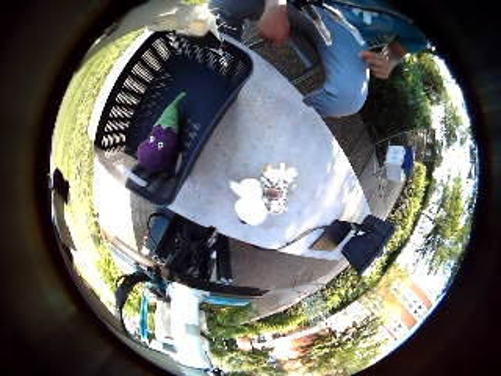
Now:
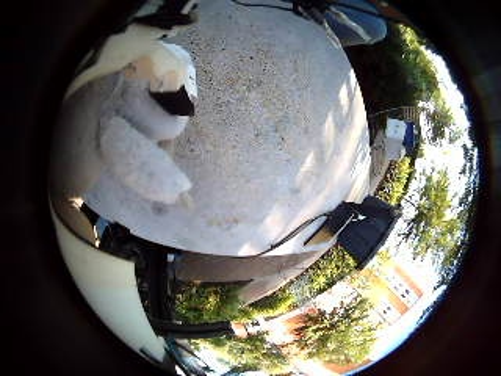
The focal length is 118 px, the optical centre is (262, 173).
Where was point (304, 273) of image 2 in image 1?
[318, 291]
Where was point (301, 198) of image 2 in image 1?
[302, 213]
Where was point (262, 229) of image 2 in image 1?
[282, 230]
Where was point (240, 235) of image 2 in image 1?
[271, 233]
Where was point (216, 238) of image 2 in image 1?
[260, 233]
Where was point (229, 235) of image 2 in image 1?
[266, 232]
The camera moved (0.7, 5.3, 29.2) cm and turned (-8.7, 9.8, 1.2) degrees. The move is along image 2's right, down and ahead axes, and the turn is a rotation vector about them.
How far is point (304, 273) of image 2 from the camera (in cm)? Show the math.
Same point in image 1: (318, 291)
Lens distortion: too large to triangulate
Estimated depth ≈ 305.5 cm
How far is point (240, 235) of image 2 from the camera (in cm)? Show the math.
Same point in image 1: (271, 233)
Lens distortion: too large to triangulate
Estimated depth ≈ 24.0 cm
